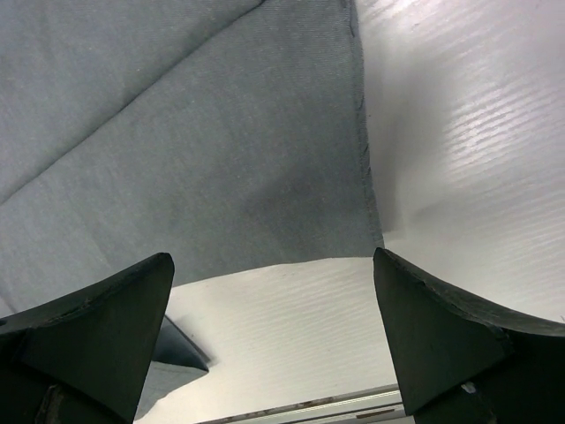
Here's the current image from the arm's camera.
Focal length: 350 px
the spot at pixel 188,278 camera distance (inches) = 8.3
how much farther the spot at pixel 79,56 is than the spot at pixel 494,389 (inches) = 4.1
shallower of the spot at pixel 406,207 and the spot at pixel 417,57 = spot at pixel 417,57
the spot at pixel 47,386 depth (inches) = 2.8
